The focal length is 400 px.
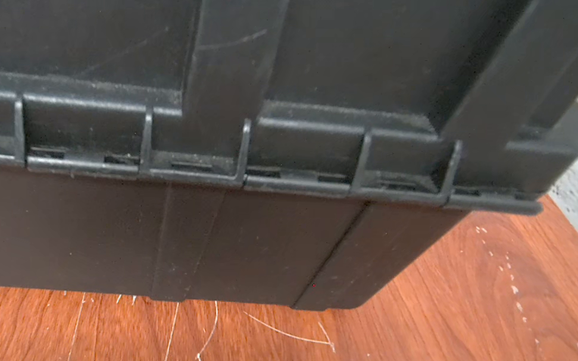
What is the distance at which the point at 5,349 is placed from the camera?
13.3 cm

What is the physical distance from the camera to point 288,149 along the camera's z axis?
0.365ft

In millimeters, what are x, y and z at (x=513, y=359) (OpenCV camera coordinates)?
(101, 81, 225)

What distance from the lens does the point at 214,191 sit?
0.12 meters

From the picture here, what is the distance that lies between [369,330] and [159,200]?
0.430ft

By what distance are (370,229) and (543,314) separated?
155mm

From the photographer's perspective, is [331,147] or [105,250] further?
[105,250]

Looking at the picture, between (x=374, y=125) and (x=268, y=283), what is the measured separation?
0.08 meters

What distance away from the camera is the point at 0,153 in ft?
0.29

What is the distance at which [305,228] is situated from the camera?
0.14m

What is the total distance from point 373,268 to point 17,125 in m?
0.14

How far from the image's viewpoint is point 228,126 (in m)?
0.10

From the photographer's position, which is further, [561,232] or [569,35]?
[561,232]

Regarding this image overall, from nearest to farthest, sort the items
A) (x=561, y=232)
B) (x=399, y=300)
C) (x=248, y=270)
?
1. (x=248, y=270)
2. (x=399, y=300)
3. (x=561, y=232)

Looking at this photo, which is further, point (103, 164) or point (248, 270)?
point (248, 270)

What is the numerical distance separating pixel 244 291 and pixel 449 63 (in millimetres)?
109

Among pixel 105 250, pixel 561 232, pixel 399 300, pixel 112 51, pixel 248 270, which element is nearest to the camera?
pixel 112 51

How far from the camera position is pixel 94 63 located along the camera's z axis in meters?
0.09

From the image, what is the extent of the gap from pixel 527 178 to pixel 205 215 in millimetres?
90

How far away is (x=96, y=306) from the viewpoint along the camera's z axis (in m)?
0.16

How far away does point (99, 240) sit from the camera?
129 mm

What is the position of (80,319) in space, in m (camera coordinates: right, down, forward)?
(-0.088, 0.056, 0.153)

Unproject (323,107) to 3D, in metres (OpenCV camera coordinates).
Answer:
(0.007, -0.017, 0.112)
